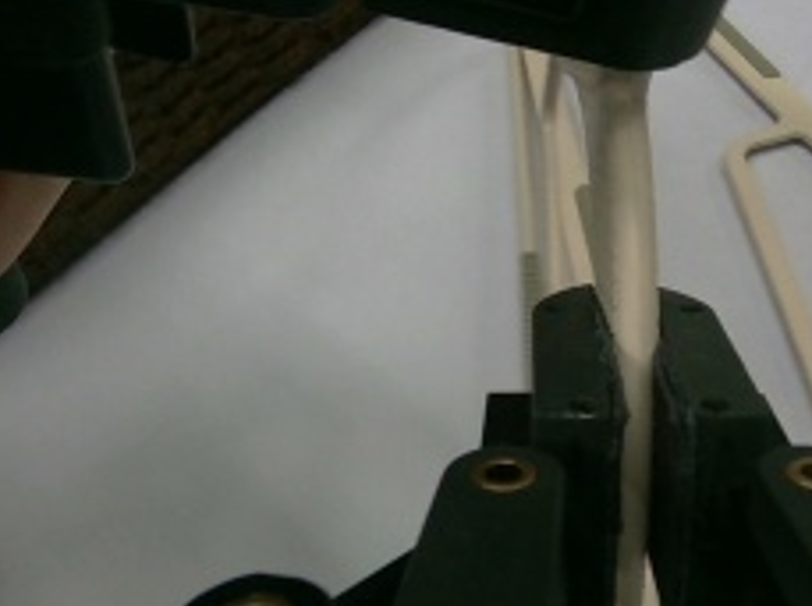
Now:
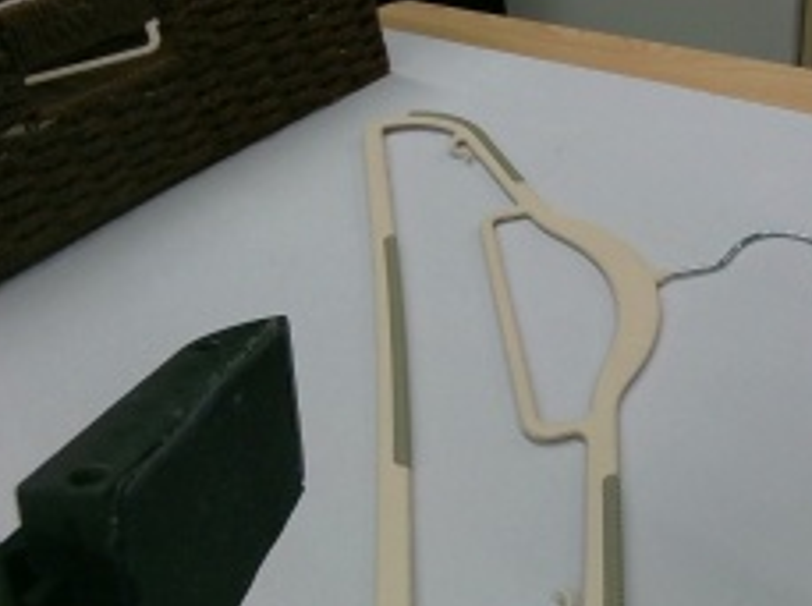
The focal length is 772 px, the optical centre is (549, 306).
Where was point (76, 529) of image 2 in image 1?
on the gripper
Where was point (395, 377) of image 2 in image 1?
hidden
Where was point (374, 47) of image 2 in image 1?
out of view
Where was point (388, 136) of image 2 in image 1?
hidden
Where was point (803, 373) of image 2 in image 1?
out of view
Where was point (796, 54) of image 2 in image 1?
out of view
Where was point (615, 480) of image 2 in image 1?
out of view
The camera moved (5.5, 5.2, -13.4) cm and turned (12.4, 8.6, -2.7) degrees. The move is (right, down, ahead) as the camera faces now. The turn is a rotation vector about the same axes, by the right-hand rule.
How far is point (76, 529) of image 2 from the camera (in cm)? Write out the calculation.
In image 1: it moves with the camera, so can't triangulate
Depth by eye ≈ 6.0 cm
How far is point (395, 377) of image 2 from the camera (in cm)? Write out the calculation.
In image 1: hidden, so can't triangulate
Depth by eye ≈ 31.7 cm
